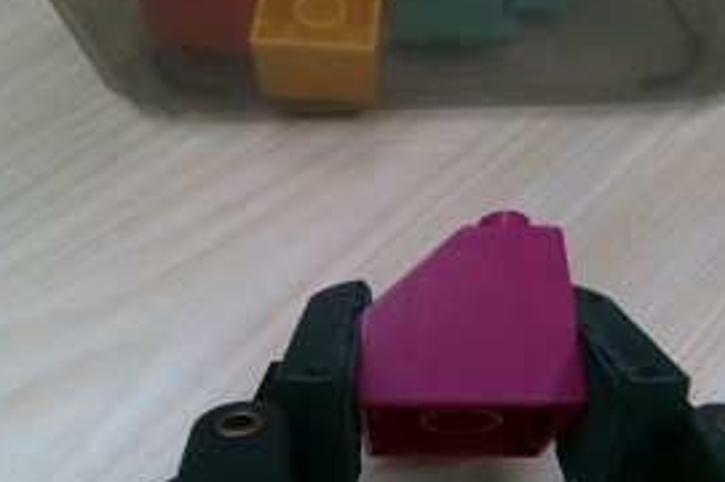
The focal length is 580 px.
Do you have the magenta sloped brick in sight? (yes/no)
Yes
